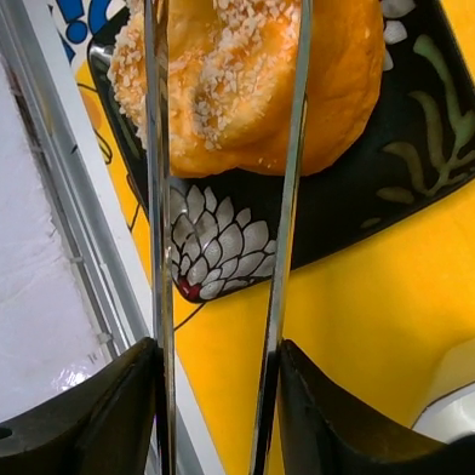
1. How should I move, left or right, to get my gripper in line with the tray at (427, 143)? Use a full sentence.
Compared with the jaws, the tray at (427, 143) is off to the right.
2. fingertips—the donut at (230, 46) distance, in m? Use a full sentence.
The separation between the fingertips and the donut at (230, 46) measures 0.121 m.
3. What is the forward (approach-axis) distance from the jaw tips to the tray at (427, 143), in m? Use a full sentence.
The tray at (427, 143) lies ahead of the gripper tips, along the gripper axis, by 0.130 m.
